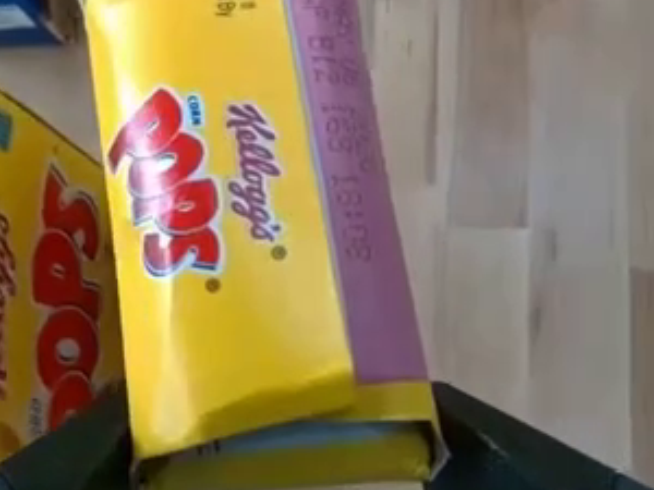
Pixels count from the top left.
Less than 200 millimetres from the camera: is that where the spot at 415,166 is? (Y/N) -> N
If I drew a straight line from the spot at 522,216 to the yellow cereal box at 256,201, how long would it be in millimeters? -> 296 millimetres
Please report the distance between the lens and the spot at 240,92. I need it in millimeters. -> 92 millimetres
